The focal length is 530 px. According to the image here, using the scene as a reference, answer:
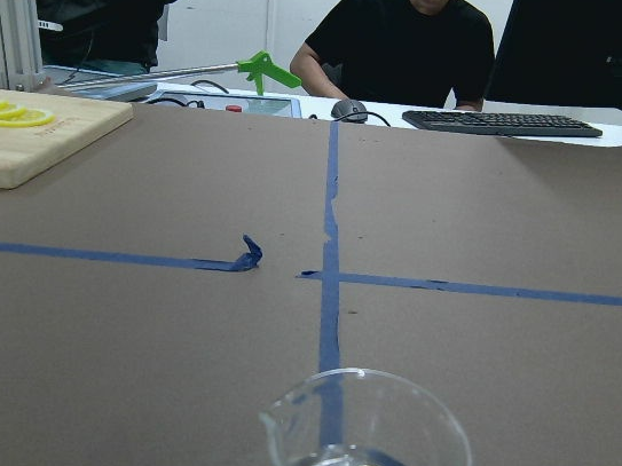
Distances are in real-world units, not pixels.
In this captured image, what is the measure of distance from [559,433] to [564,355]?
60 mm

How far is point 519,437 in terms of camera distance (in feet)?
0.715

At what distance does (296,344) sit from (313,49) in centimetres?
148.9

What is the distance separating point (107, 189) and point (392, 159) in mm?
286

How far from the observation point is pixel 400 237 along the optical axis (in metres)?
0.381

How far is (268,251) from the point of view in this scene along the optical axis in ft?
1.135

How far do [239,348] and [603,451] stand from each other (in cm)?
16.1

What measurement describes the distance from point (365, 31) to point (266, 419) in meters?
1.494

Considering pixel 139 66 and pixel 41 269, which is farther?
pixel 139 66

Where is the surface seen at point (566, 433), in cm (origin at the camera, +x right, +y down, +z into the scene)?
(10.7, 8.4, 22.2)

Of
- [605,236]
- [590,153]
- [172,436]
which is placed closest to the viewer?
[172,436]

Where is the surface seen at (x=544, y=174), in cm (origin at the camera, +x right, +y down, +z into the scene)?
(24.6, -6.2, 55.2)

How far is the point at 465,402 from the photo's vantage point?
234 mm

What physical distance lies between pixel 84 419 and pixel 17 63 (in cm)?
57.1

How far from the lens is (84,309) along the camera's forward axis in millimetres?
272

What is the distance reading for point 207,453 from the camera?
0.198m

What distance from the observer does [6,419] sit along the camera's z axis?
0.671ft

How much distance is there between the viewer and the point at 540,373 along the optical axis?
0.256 meters

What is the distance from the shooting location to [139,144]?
0.523 m

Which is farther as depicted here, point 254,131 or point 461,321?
point 254,131

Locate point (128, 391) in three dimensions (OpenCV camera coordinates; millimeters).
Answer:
(-76, 66, 224)

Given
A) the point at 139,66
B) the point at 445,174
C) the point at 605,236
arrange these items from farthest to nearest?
the point at 139,66 → the point at 445,174 → the point at 605,236

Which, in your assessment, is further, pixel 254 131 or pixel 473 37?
pixel 473 37
